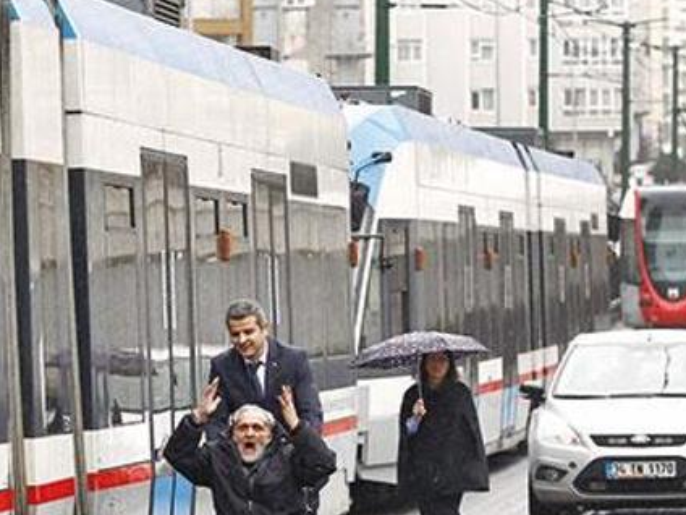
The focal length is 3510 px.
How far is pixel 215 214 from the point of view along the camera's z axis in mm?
18540

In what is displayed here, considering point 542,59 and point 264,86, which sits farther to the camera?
point 542,59

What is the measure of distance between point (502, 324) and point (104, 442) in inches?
754

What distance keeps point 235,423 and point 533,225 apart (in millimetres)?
24700

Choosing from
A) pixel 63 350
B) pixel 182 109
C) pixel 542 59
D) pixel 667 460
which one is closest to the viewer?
pixel 63 350

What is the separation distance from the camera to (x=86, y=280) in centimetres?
1546

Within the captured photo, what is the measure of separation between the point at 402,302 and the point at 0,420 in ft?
48.5

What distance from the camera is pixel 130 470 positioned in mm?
16264

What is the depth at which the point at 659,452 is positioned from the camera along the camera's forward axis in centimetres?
2544

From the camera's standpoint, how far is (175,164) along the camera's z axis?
57.4 feet

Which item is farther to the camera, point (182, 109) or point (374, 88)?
point (374, 88)

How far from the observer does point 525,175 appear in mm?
37317

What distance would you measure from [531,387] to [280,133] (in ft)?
17.9

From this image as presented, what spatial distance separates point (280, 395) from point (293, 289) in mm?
7682

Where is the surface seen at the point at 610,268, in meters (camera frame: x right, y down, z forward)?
(3.76, 0.15, 49.37)

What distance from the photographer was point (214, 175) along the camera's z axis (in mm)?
18510

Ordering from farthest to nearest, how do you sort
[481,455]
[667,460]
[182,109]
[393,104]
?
[393,104]
[667,460]
[481,455]
[182,109]

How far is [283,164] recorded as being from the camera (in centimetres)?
2109

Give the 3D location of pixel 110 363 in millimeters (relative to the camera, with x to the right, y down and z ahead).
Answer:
(-1049, 479, 15860)

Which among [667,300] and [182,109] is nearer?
[182,109]

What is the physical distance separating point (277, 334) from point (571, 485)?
5.34 meters

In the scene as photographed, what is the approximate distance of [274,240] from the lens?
20.6 meters

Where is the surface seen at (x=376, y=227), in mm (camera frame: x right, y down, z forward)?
(262, -237, 27774)
